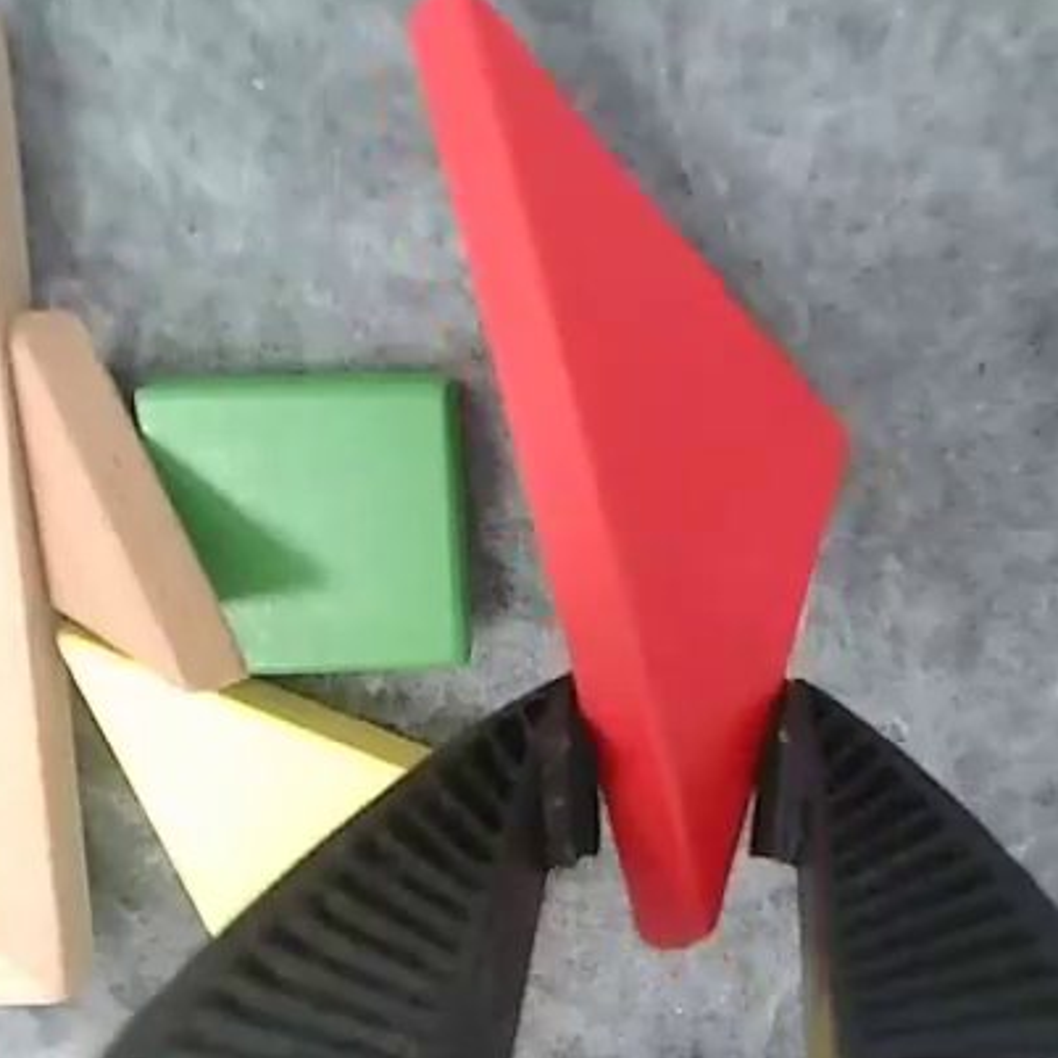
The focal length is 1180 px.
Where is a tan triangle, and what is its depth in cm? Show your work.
Location: (106, 506)
Edges: (13, 332), (172, 682)
Apparent size = sqrt((172 - 13)^2 + (682 - 332)^2) = 384 px
True size ≈ 4.4 cm
Distance from the camera = focal length * true size / apparent size = 1180 * 4.4 / 384 = 13.5 cm
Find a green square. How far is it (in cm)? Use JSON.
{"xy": [317, 519], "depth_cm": 14.2}
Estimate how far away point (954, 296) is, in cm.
14.8
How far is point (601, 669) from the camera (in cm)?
11.7
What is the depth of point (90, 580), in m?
0.139
